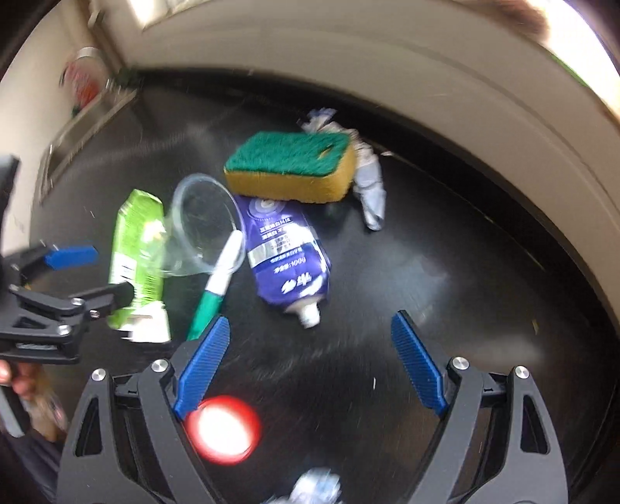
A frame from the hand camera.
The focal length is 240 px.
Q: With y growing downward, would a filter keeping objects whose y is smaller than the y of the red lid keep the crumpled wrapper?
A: yes
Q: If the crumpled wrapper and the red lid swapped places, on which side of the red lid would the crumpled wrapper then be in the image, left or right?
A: left
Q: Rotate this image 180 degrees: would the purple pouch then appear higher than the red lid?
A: no
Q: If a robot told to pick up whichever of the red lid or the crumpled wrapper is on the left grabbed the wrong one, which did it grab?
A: the crumpled wrapper
